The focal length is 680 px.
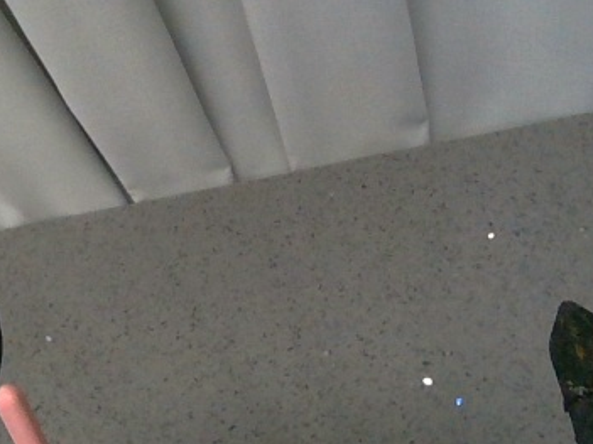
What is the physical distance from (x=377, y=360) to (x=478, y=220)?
110mm

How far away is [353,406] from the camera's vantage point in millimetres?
375

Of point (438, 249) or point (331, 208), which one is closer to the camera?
point (438, 249)

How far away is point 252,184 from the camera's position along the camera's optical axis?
48.8cm

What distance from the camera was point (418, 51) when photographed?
1.434ft

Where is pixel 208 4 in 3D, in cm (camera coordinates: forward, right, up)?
(39.4, -5.3, 13.2)

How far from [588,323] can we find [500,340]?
294 mm

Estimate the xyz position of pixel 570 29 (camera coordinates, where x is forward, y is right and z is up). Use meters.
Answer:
(0.413, 0.161, 0.115)

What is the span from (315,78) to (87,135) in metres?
0.163

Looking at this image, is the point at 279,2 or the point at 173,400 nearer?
the point at 279,2

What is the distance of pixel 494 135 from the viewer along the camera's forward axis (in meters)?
0.466

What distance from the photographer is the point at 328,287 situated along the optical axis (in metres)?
0.423

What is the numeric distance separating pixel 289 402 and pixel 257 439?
0.087ft

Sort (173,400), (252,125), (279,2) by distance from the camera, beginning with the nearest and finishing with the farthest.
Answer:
(279,2), (173,400), (252,125)

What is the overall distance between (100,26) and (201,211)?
0.535 ft

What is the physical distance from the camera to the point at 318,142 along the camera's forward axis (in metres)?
0.464

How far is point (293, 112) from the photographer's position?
17.20 inches

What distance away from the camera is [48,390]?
1.379 ft

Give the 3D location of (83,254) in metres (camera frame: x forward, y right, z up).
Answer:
(0.483, -0.157, -0.024)

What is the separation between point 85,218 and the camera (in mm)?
505

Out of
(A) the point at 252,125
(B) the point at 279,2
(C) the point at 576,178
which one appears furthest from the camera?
(A) the point at 252,125

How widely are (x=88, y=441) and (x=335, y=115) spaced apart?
25.3 cm

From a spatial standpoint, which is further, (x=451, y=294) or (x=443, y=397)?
(x=451, y=294)
